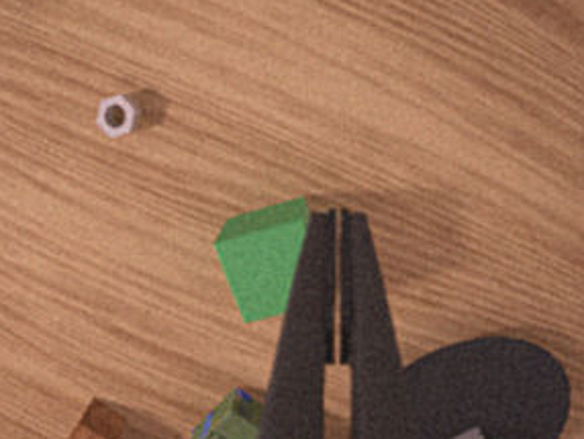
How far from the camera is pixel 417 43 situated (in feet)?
0.963

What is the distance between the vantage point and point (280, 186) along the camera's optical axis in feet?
1.065

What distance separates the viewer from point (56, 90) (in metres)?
0.310

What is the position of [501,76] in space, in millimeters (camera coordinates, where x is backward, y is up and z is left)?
(-297, 99, -143)

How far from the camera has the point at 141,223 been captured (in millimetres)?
336

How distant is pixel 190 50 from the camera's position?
0.300 meters

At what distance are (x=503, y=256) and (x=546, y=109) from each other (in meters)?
0.115

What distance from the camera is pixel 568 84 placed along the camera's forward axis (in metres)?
0.295

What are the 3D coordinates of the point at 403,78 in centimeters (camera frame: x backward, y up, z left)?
(-30.1, 9.3, -7.3)

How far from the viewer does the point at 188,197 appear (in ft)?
1.079

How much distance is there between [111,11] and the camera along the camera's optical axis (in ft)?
0.961
